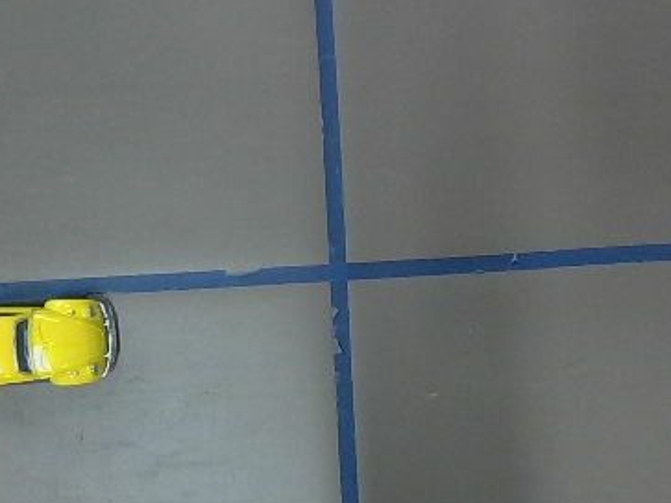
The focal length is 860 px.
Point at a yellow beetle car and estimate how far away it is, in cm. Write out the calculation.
Location: (63, 343)
Endpoints: (8, 306), (13, 384)
Apparent size = √((13 - 8)² + (384 - 306)²) = 78 px
Actual size ≈ 4.2 cm
Depth = focal length × actual size / apparent size = 860 × 4.2 / 78 = 46.3 cm
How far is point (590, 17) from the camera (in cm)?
49.1
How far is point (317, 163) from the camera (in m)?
0.49
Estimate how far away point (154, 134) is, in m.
0.49
